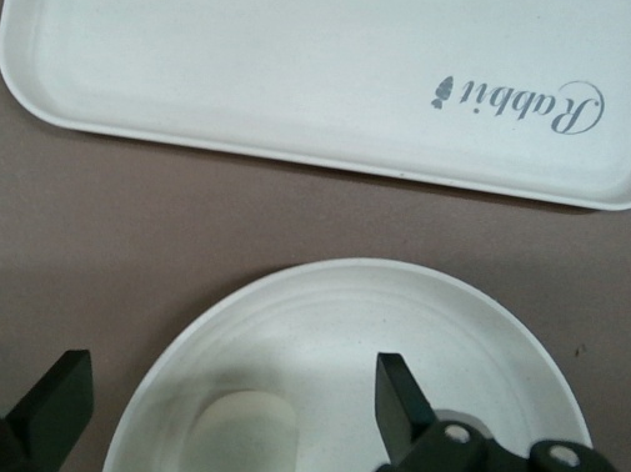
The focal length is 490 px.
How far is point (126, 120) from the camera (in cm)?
20.5
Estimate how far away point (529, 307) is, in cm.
22.2
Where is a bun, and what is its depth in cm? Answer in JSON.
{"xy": [241, 442], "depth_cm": 17.8}
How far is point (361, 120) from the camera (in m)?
0.22
